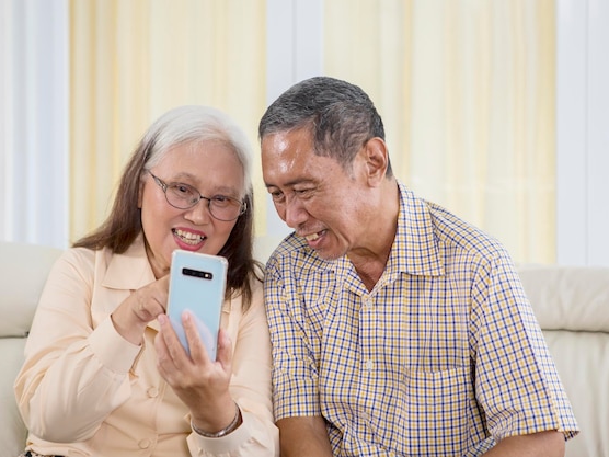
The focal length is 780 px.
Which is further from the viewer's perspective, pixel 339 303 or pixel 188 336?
pixel 339 303

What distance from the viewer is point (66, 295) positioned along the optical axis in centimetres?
163

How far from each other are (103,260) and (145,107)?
1873mm

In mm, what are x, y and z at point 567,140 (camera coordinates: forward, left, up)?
(3229, -1096, 365)

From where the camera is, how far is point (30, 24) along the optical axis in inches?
135

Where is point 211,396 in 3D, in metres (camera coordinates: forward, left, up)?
(1.38, 0.16, -0.30)

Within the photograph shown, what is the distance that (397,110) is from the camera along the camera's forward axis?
333 cm

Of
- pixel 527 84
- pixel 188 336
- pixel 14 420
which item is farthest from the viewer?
pixel 527 84

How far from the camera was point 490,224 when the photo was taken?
10.6 ft

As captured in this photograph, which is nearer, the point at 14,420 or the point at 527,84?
the point at 14,420

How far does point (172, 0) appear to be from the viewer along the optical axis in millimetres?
3462

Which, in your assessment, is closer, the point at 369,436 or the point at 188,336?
the point at 188,336

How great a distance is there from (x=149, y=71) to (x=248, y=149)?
190 centimetres

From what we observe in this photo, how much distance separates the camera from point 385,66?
3334mm

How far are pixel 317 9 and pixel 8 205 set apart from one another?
62.7 inches

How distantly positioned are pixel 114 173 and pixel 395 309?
7.16 ft

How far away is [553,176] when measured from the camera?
323 cm

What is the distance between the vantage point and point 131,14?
349cm

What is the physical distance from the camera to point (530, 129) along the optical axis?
10.7 feet

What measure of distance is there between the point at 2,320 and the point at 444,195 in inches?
74.9

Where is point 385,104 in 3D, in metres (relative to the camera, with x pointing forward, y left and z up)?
(3.34, -0.35, 0.53)

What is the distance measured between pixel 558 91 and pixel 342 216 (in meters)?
2.01

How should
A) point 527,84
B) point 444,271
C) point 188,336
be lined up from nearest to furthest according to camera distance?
1. point 188,336
2. point 444,271
3. point 527,84
